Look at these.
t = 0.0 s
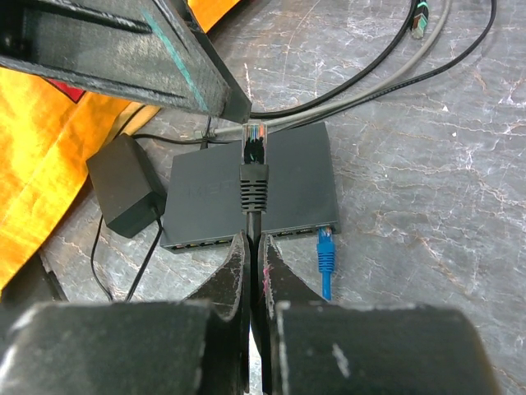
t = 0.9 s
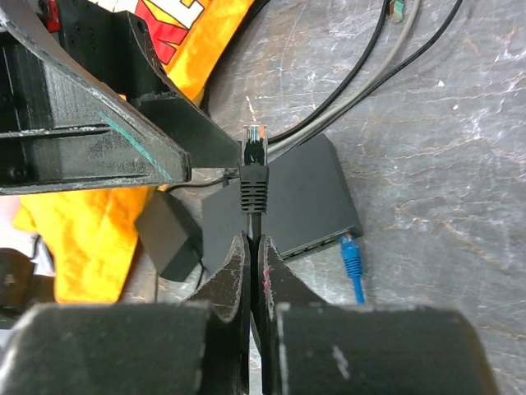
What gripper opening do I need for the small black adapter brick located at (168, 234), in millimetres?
68 mm.
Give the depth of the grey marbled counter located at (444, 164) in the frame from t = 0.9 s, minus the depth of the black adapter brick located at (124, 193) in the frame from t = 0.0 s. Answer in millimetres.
-65 mm.
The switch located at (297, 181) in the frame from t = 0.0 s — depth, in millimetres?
271 mm.
